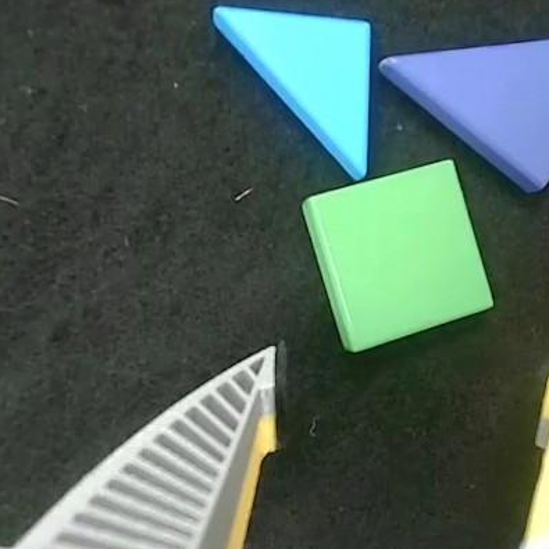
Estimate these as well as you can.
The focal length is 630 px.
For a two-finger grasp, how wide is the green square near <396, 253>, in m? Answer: 0.036 meters.
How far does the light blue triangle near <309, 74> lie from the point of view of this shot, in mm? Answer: 136 millimeters.
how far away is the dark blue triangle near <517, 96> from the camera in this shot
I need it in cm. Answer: 14.4 centimeters.
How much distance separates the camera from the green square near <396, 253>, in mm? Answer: 139 millimeters.
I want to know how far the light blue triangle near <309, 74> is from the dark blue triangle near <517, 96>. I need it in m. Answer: 0.048 meters.
